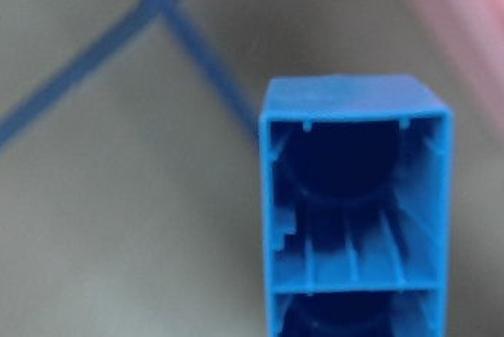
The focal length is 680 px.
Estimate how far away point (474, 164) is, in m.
0.315
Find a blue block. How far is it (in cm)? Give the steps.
Location: (356, 277)
Edge pixels: (265, 285), (447, 285)
Apparent size = 447 - 265 = 182 px
True size ≈ 3.3 cm
Distance = focal length * true size / apparent size = 680 * 3.3 / 182 = 12.3 cm
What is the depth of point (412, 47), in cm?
30.7
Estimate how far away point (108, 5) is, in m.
0.302
